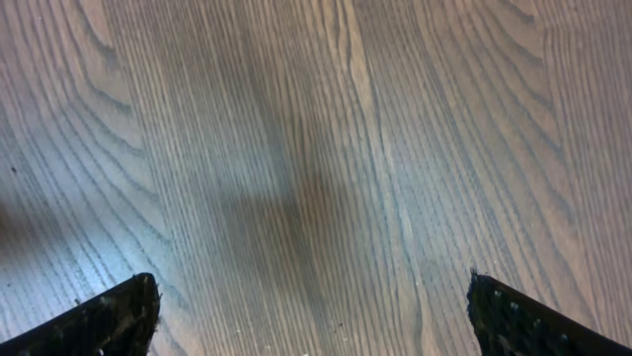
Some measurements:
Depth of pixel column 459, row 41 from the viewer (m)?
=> About 0.227 m
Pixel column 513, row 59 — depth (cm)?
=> About 23.0 cm
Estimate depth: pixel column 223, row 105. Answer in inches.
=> About 8.6 in
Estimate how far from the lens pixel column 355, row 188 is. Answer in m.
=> About 0.228 m
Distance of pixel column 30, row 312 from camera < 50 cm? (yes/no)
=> Yes
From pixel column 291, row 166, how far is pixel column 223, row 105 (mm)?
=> About 62 mm
